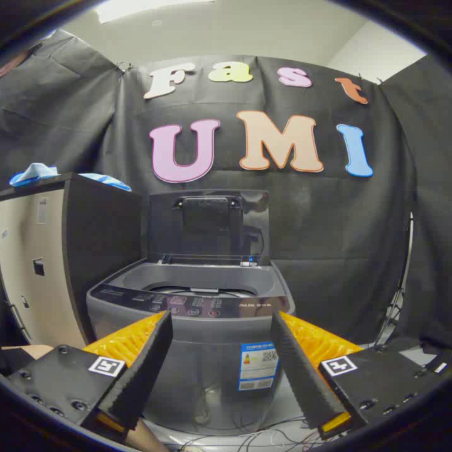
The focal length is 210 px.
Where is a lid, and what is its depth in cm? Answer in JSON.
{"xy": [209, 223], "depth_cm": 54.9}
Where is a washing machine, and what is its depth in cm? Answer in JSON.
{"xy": [206, 277], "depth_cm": 52.1}
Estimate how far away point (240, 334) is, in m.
0.245
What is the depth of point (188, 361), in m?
0.247
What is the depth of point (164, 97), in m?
0.738
